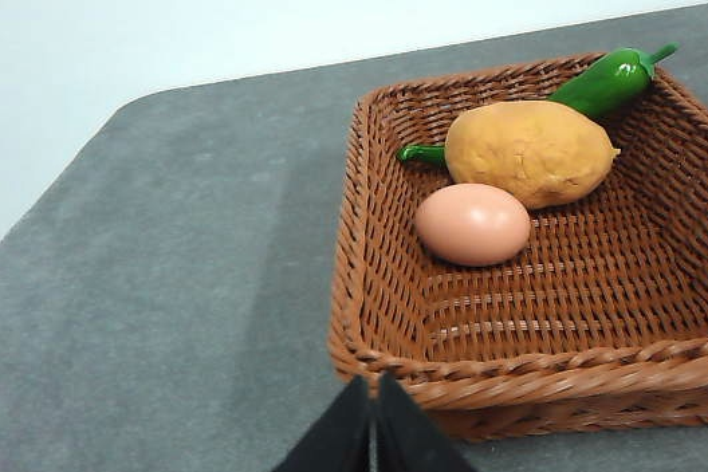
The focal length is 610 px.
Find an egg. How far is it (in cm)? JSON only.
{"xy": [472, 224], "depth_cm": 30.5}
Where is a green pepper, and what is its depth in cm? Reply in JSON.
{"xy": [618, 77], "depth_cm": 36.5}
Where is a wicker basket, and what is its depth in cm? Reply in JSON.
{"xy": [641, 311], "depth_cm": 28.3}
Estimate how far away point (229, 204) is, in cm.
45.7
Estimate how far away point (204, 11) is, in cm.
67.5
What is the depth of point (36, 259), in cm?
43.0
